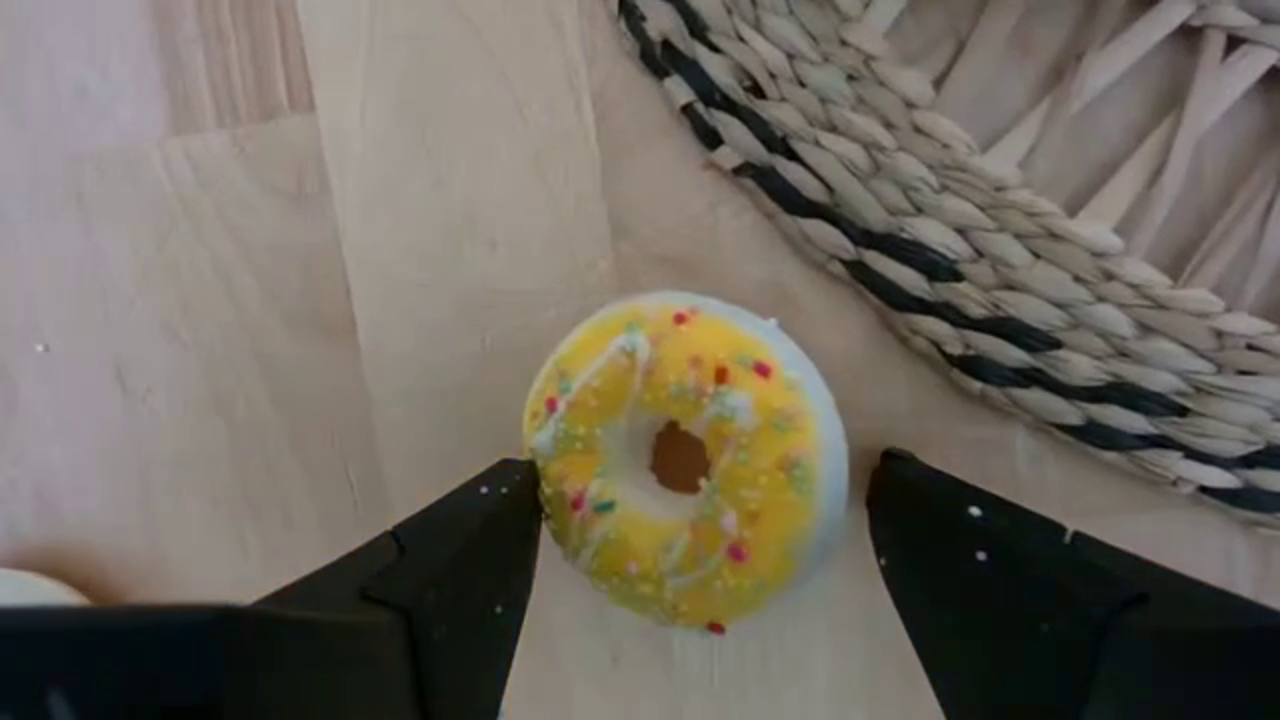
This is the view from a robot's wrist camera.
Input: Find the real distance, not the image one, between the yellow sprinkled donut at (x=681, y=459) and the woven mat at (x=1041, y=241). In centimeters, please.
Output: Best guess: 6.2 cm.
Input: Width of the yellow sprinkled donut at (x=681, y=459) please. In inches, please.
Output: Close to 1.8 in.
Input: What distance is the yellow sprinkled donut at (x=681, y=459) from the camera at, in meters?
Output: Estimated at 0.094 m.
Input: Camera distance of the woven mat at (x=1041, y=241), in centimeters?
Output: Roughly 9.5 cm.
